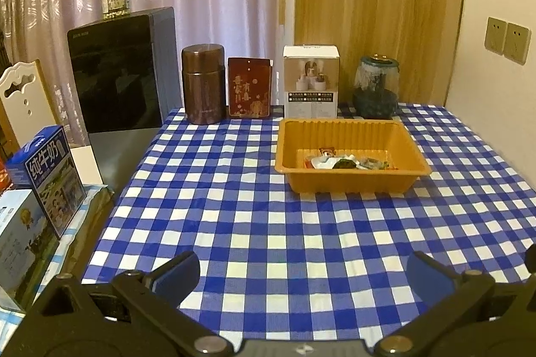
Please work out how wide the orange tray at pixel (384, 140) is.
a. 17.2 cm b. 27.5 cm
b. 27.5 cm
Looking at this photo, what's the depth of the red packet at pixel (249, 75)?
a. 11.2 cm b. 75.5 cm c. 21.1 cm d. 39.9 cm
b. 75.5 cm
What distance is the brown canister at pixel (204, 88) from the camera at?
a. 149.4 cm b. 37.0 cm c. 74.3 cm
c. 74.3 cm
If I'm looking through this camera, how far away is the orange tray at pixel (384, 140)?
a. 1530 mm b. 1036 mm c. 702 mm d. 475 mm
c. 702 mm
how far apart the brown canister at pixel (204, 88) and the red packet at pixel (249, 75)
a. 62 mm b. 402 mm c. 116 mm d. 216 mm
c. 116 mm
